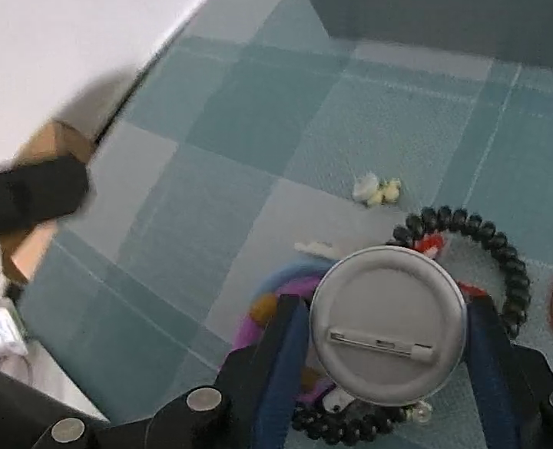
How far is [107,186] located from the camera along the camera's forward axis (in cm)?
27.6

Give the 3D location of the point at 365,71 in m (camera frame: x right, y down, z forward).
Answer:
(0.042, -0.074, 0.219)

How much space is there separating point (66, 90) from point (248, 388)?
0.984 metres

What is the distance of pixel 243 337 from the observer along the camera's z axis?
17.4cm

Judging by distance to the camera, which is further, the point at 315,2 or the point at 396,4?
the point at 315,2

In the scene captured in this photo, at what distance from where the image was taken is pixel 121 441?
78 millimetres

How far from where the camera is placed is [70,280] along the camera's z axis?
25.9cm

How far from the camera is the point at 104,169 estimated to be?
285 millimetres

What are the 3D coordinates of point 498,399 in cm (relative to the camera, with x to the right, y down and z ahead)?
(3.8, 3.3, 7.5)

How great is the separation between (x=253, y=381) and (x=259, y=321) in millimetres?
85

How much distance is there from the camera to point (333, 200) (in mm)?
197

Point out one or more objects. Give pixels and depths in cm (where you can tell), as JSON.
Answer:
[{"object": "black beaded bracelet", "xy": [510, 259]}, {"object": "open grey box", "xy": [498, 14], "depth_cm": 15.9}, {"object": "small cream-coloured trinket", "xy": [371, 186], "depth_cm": 18.2}, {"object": "round pin badge", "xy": [387, 325], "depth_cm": 11.7}]

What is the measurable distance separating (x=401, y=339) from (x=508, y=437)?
4.9 centimetres

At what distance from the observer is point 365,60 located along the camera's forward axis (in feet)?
0.727

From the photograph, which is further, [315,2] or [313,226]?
[315,2]

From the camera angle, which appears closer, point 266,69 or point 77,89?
point 266,69

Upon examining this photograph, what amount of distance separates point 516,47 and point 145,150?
20.7 cm

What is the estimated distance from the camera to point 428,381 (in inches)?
4.32
